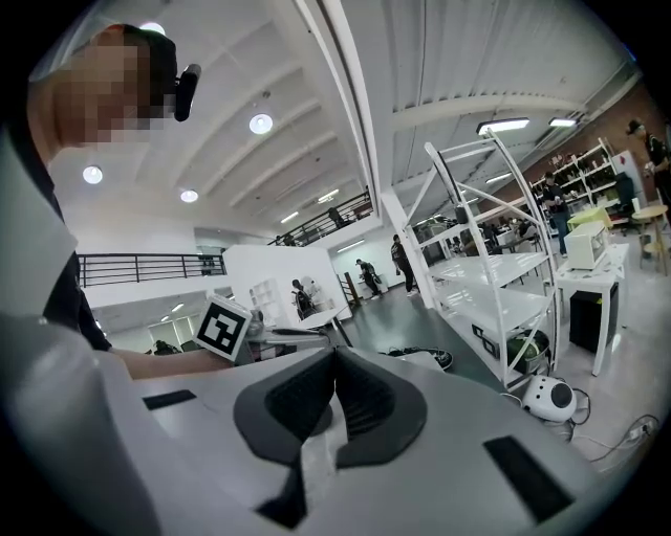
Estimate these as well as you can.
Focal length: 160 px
When you look at this photo, can you tell me which of the two, pixel [445, 348] or pixel [197, 276], is positioned farther away from the camera that took it?
[A] pixel [197, 276]
[B] pixel [445, 348]
[A]
When you look at this photo, can you tell me which of the two, pixel [478, 313] or pixel [381, 225], is positioned farther away from the camera that took it?
[A] pixel [478, 313]
[B] pixel [381, 225]
[B]
When you look at this photo, can you tell me which of the two, pixel [228, 194] or pixel [202, 345], is positioned farther away from the camera that took it?
[A] pixel [228, 194]
[B] pixel [202, 345]
[A]
Depth to pixel [476, 322], please.
[A] 2.0 feet
[B] 5.6 feet
[C] 3.4 feet
[D] 9.4 feet
[C]
